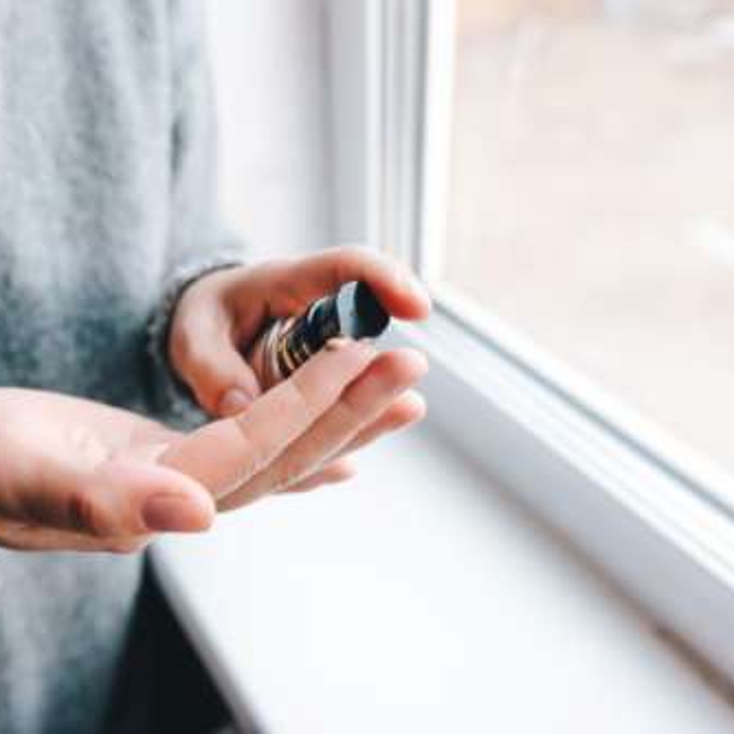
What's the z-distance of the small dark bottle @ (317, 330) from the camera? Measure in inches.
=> Approx. 20.2 in.
